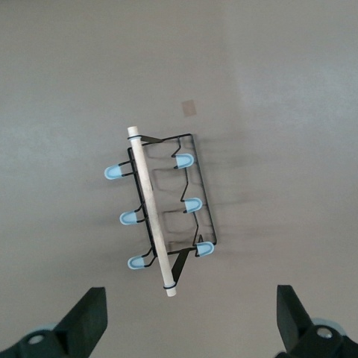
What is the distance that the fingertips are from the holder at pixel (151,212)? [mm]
Around 255 mm to the holder at pixel (151,212).
